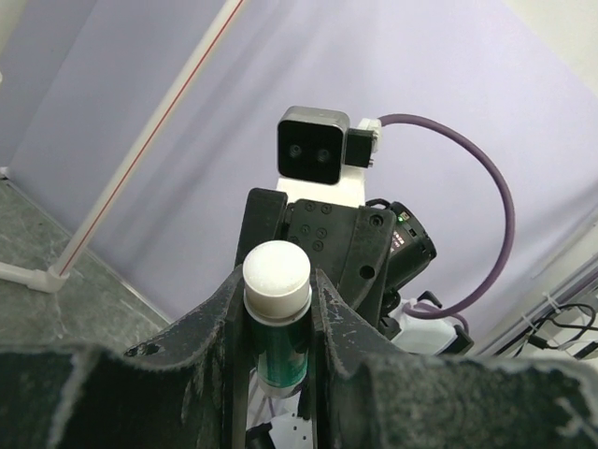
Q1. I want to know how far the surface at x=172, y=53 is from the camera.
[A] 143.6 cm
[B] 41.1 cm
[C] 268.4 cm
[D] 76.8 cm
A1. [D] 76.8 cm

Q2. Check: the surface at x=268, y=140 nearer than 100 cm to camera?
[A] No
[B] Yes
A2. [B] Yes

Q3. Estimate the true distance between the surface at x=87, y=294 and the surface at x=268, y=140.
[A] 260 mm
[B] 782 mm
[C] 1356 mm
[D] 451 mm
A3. [D] 451 mm

